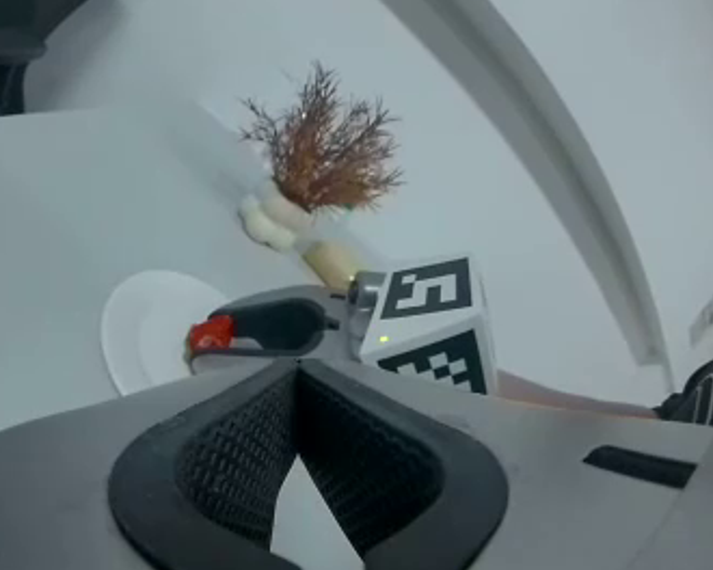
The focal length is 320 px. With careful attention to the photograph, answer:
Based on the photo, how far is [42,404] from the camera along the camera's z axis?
121mm

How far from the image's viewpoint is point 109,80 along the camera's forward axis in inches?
24.99

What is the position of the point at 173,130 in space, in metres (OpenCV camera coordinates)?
(-0.329, -0.273, 0.484)

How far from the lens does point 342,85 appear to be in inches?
31.06

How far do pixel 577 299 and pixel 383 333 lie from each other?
61.86 inches

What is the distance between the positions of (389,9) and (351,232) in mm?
666

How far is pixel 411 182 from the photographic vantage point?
0.982m

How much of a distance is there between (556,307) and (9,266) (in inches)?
65.67

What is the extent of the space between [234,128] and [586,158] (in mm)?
1119

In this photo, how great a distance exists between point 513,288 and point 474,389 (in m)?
1.227

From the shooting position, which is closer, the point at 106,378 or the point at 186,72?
the point at 106,378

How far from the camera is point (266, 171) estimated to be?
76.3cm

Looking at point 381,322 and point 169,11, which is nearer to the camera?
point 381,322

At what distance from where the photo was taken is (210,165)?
0.516 m

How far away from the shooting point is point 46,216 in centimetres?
17.6

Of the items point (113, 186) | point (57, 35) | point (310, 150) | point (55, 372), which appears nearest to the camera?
point (55, 372)

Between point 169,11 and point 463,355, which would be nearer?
point 463,355

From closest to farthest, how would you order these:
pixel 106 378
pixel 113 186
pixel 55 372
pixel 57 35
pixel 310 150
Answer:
pixel 55 372
pixel 106 378
pixel 113 186
pixel 310 150
pixel 57 35

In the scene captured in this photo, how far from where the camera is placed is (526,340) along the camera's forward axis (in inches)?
57.57

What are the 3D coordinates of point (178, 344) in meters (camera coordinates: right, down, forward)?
(-0.129, 0.049, 0.223)

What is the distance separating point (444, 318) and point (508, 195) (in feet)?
3.490

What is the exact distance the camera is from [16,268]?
5.48 inches

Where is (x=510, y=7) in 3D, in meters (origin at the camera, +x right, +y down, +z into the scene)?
(0.438, -0.667, 0.629)
